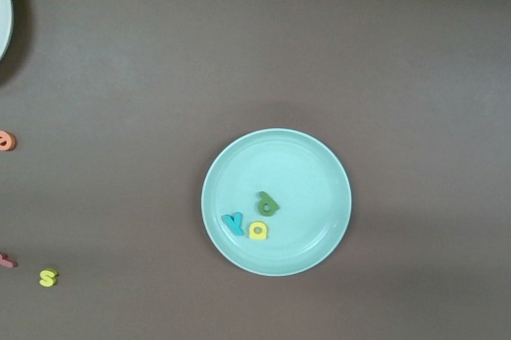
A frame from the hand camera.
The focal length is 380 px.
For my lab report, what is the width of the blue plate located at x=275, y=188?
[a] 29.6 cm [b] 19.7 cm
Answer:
b
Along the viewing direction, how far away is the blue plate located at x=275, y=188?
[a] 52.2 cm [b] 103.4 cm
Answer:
a
